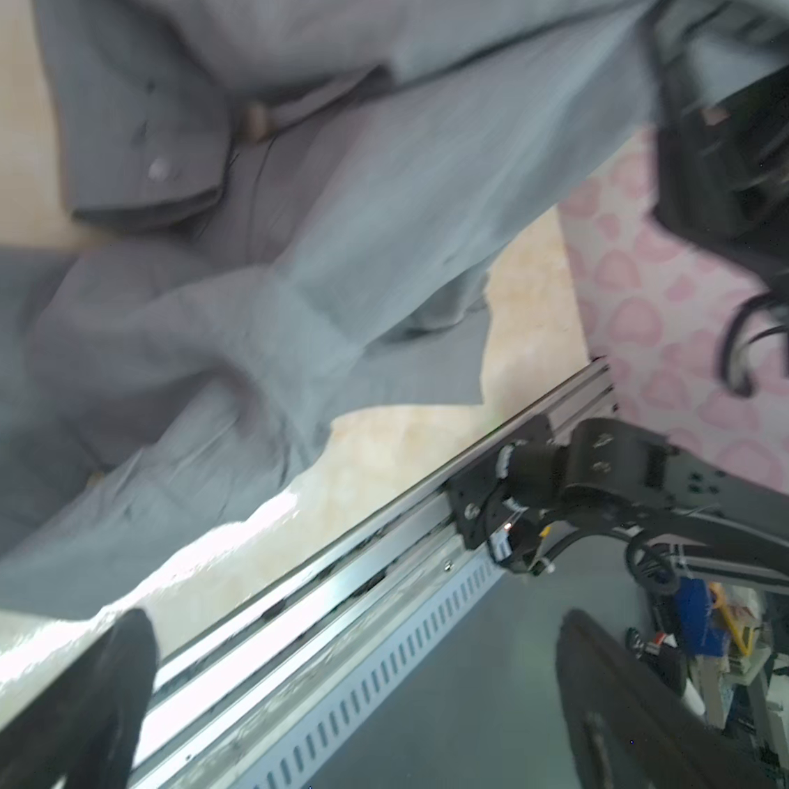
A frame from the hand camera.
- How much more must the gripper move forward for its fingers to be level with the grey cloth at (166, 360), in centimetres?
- Around 12.2 centimeters to go.
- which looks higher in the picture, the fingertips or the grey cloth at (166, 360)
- In the picture, the grey cloth at (166, 360) appears higher than the fingertips.
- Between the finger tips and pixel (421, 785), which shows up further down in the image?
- Pixel (421, 785) is further down in the image.
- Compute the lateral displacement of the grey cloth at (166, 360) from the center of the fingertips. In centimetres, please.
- Best guess: 7.8 centimeters left.
